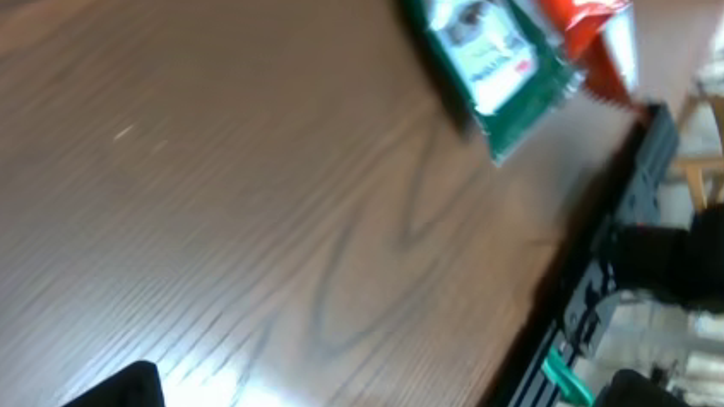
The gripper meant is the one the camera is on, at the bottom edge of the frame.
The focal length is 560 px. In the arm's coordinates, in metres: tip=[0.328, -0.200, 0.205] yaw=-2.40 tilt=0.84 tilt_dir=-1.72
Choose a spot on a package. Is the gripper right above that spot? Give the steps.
Package: pixel (510, 74)
Spot straight below the gripper: (86, 281)
Error right in the picture ≈ 0.259 m
Error up in the picture ≈ 0.135 m
Picture right, in the arm's axes = (cos(yaw), sin(yaw)) = (cos(-2.40), sin(-2.40)) = (-0.737, -0.675)
Picture up, in the arm's axes = (-sin(yaw), cos(yaw)) = (0.675, -0.737)
Move = error right * picture right + error up * picture up = 0.259 * (-0.737, -0.675) + 0.135 * (0.675, -0.737) = (-0.100, -0.274) m
New position = tip + move = (0.328, -0.200) + (-0.100, -0.274) = (0.228, -0.474) m
Distance to move = sqrt((-0.100)^2 + (-0.274)^2) = 0.292 m
Lined up (within 0.02 m)? 0.292 >= 0.02, so no
